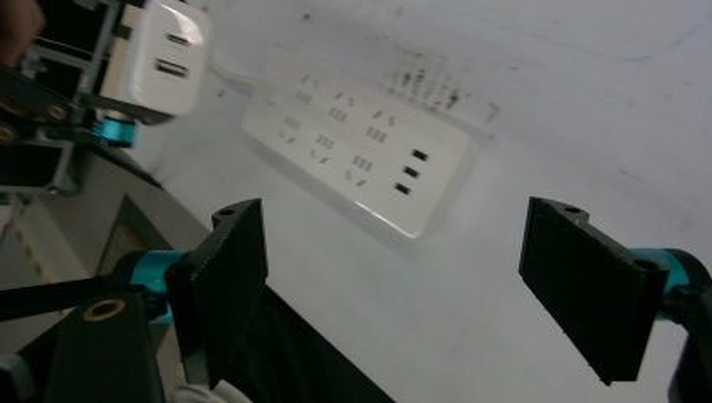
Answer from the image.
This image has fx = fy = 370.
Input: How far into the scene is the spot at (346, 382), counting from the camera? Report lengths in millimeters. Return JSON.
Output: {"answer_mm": 359}
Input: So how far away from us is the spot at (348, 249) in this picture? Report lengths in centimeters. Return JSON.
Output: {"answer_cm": 33.0}
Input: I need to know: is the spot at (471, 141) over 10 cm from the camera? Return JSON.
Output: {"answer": true}
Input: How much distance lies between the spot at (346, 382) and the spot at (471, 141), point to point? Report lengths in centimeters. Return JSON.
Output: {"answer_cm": 26.0}
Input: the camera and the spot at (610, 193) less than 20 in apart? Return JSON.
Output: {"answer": true}
